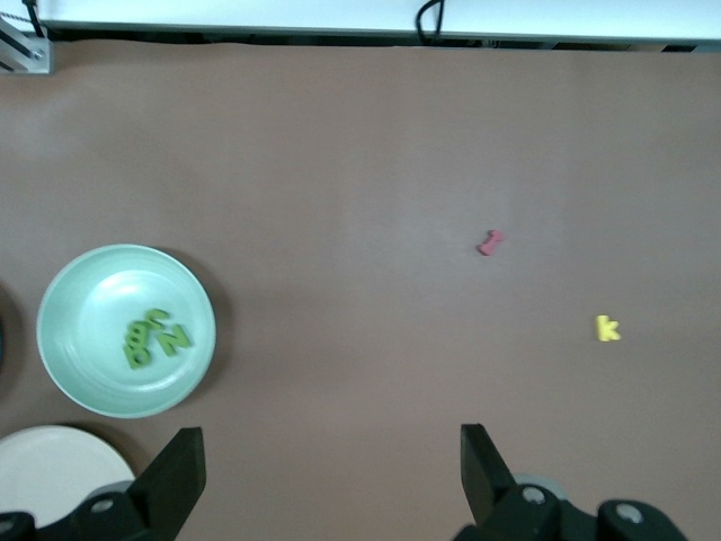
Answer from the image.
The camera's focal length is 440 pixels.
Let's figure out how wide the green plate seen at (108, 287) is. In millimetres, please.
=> 198
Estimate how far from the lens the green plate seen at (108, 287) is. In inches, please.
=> 20.3
